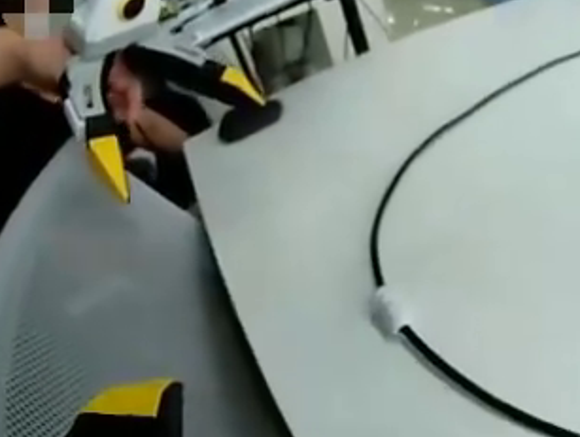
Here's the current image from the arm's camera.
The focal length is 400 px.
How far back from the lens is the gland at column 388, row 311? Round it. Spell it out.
twenty-five centimetres
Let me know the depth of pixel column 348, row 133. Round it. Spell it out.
forty-six centimetres
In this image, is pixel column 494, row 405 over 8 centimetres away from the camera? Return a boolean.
true
